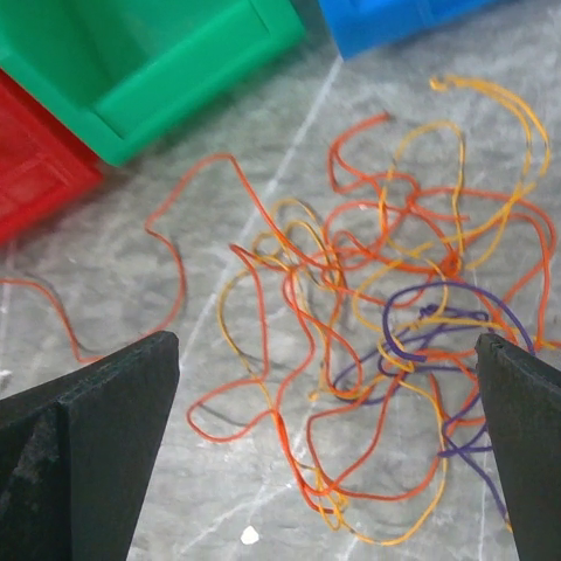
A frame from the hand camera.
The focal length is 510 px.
(1) If this image were projected onto a see-through screen, is the blue bin at <369, 23> on the right or left for viewers behind the screen?
Solution: Left
(2) If the goal is to get the green bin at <118, 40> nearer the photo's vertical midline, should I tap its left or right side?
Solution: Left
